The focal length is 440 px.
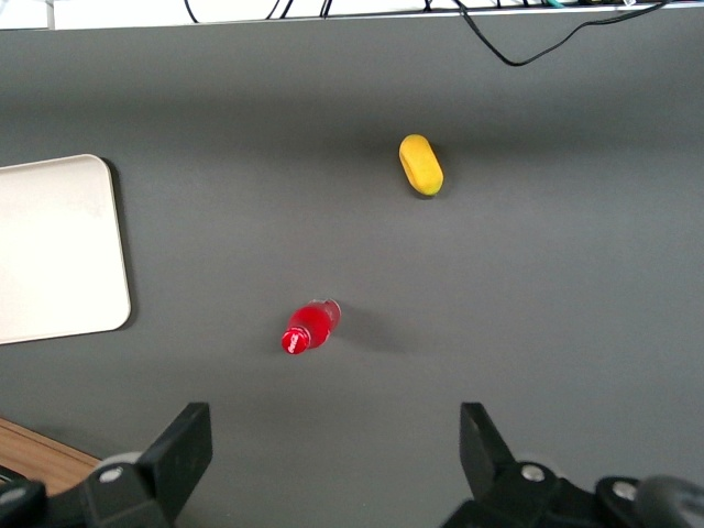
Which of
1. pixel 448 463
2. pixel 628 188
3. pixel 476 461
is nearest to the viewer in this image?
pixel 476 461

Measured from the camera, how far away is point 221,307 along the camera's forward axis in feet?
2.150

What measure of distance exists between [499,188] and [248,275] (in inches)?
15.20

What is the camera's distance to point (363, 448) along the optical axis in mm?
652

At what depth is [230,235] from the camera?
0.650 metres

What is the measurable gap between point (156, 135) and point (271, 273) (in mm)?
268

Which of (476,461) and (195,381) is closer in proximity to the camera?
(476,461)

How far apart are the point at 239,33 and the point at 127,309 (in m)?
0.443

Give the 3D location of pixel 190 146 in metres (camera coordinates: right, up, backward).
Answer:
(-0.250, 0.170, -0.652)

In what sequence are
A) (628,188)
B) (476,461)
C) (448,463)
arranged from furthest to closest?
(448,463) > (628,188) > (476,461)

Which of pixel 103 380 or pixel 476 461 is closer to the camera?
pixel 476 461

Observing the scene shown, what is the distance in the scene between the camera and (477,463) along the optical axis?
0.397 feet

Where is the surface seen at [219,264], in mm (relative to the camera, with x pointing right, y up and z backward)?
(-209, -6, -653)

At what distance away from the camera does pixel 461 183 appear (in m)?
0.620

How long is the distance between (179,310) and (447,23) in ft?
1.868

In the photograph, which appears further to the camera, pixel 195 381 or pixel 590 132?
pixel 195 381

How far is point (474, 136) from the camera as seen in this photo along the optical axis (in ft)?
2.024

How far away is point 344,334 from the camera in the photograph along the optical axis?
2.109ft

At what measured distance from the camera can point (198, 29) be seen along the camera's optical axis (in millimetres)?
642

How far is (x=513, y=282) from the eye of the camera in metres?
0.619

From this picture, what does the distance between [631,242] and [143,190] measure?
2.320 feet

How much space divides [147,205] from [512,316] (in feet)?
1.840

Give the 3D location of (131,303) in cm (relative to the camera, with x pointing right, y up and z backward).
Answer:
(-34.5, -6.4, -66.6)
